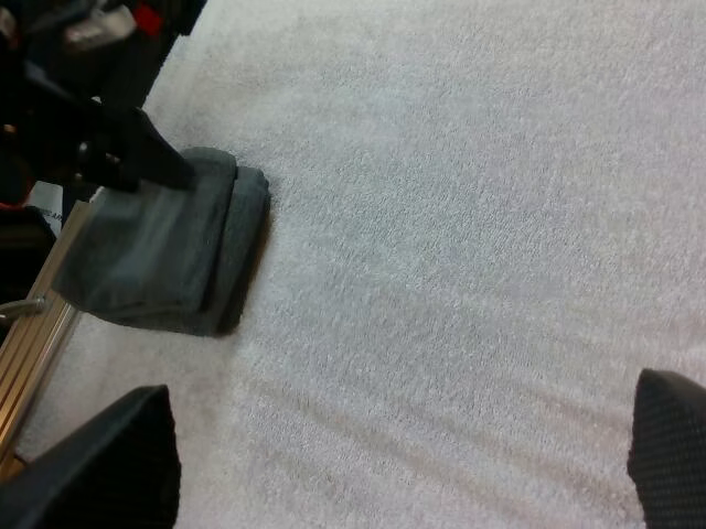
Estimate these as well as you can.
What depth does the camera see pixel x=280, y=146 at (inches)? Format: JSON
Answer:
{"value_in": 25.5}
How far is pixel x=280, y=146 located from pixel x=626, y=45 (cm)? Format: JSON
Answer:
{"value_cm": 31.3}
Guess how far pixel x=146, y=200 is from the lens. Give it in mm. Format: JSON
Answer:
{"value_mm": 628}
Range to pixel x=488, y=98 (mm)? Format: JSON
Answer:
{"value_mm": 553}
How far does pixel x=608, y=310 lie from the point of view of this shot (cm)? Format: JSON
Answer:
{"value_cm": 44.1}
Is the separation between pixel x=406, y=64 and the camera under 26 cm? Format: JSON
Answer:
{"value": false}
